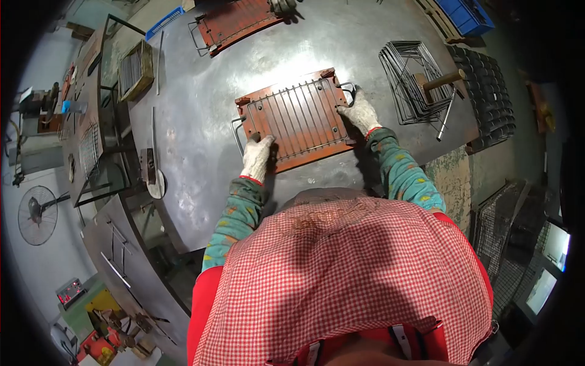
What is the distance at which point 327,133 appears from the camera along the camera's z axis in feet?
1.67

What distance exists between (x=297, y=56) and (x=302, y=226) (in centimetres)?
51.0

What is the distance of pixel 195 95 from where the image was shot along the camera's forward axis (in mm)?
523

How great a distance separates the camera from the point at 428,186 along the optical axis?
0.909ft

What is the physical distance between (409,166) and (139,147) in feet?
3.00

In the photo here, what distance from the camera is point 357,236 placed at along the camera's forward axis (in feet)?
0.65

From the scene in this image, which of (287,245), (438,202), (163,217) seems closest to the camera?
(287,245)

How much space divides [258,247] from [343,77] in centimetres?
51.7

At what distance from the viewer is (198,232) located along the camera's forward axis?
2.018ft

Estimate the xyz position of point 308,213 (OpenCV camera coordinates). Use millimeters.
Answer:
(30, 41, 278)

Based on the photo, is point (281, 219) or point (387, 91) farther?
point (387, 91)

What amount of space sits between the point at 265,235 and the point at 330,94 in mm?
431

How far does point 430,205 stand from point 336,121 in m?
0.34

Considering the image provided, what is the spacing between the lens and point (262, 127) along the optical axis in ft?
1.68

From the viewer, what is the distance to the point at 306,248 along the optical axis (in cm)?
21.3

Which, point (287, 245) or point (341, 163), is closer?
point (287, 245)

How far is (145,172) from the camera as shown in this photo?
543mm

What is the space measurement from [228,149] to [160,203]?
377mm

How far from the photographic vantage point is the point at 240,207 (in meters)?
0.37

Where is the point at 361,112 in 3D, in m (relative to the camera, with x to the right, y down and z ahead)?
(0.176, -0.177, 0.405)

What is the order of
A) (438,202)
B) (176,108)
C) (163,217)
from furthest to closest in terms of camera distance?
1. (163,217)
2. (176,108)
3. (438,202)

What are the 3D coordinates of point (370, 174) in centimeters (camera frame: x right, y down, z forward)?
(23.8, -3.3, 51.0)
